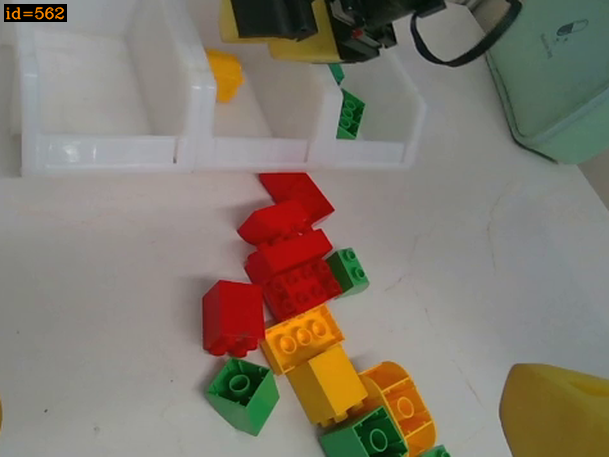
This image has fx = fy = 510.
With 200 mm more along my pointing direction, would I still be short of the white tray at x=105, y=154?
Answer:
Yes
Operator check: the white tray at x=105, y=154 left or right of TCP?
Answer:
Left
